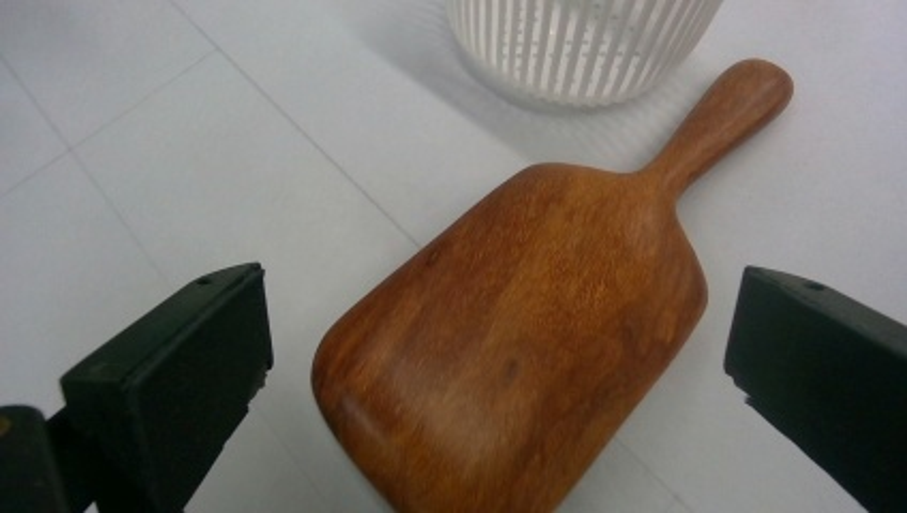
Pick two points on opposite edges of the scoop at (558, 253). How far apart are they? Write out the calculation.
Real span ≈ 8.1 cm
Endpoints: (501, 186), (659, 374)
Apparent span = sqrt((659 - 501)^2 + (374 - 186)^2) = 246 px
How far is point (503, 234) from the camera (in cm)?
15.5
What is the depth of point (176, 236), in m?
0.215
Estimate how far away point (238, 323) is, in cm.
7.9
